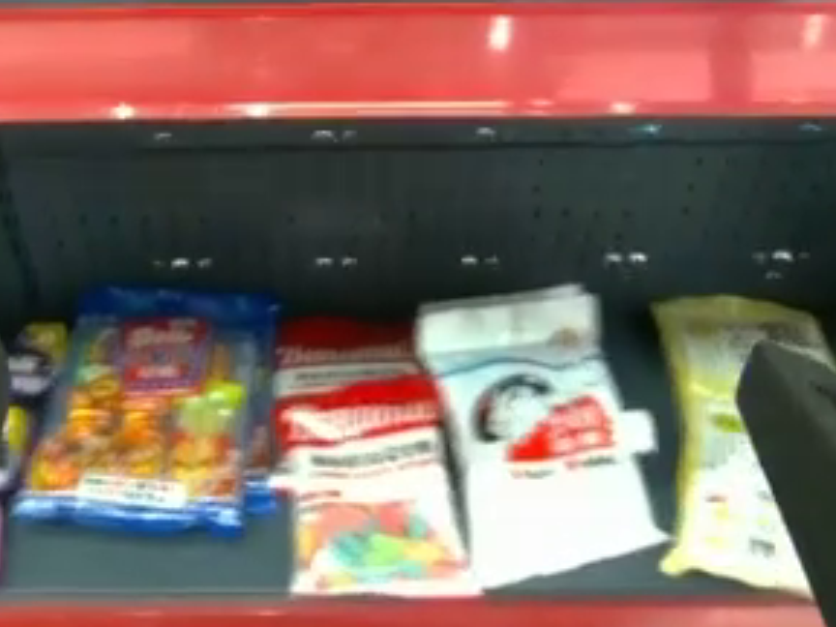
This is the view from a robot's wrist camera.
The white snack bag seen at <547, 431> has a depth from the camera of 67.9 cm.
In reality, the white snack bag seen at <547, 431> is 12.8 cm wide.
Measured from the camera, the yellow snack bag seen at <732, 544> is 64.0 cm away.
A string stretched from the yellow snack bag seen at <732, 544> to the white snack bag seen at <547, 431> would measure 14.4 cm.
